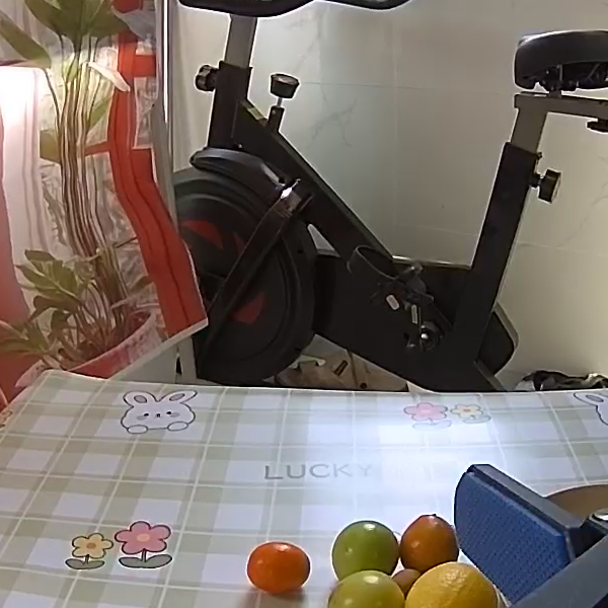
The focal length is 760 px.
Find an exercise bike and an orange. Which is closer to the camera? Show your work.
Exercise bike: at (253, 200), depth ≈ 146.0 cm
Orange: at (276, 565), depth ≈ 47.4 cm
Compare the depths: 47.4 < 146.0
Closer to the camera: orange
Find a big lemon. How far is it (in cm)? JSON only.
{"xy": [451, 602], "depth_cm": 39.6}
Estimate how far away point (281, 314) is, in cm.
151.2
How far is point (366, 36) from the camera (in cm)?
152.2
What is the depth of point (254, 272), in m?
1.491
